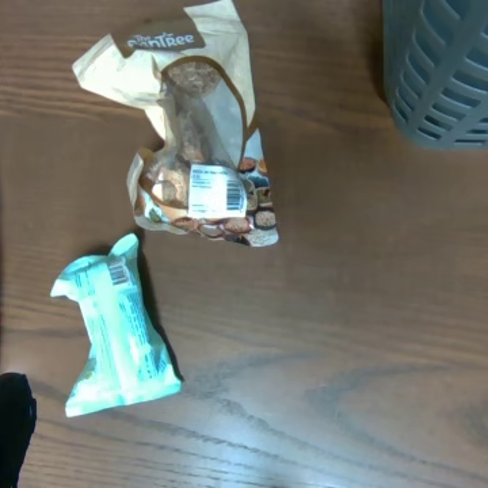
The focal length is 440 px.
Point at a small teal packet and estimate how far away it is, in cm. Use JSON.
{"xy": [128, 377], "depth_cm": 32.8}
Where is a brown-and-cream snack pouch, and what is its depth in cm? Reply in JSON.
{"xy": [167, 67], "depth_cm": 33.5}
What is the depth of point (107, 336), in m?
0.32
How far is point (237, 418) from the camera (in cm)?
34.7
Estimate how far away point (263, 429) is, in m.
0.34
